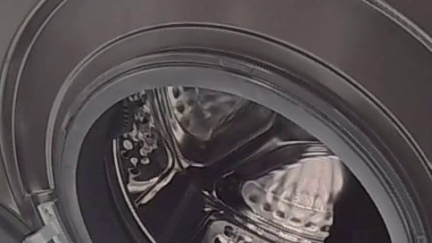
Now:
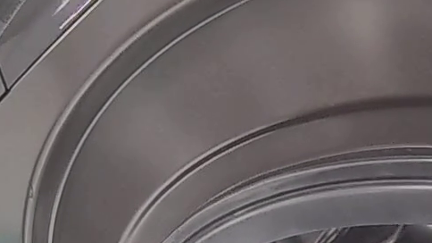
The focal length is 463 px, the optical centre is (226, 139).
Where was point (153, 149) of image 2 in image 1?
[79, 37]
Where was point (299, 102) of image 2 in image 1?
[152, 20]
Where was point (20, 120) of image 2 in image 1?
[4, 14]
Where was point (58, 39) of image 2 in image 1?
out of view
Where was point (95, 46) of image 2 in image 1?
out of view
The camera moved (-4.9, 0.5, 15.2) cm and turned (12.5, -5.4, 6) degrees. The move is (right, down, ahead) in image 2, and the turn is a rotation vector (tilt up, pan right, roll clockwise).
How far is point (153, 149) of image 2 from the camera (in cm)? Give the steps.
Same point in image 1: (79, 37)
Lens distortion: too large to triangulate
Depth by eye ≈ 19.1 cm
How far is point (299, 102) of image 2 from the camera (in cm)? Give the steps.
Same point in image 1: (152, 20)
Lens distortion: small
With the camera's turn undone = (152, 20) rotated by (-12.5, 5.4, -6) degrees = (191, 130)
Parallax in x = 191 - 299 = -108 px
Pixels from centre = 191 - 226 = -35 px
Depth = (focal length * move right - pixels from centre * move ahead) / parallax = (463 * (-4.9) - (-35) * 15.2) / (-108) = (-2268.7 - (-532)) / (-108) = -1736.7 / (-108) = 16.1 cm
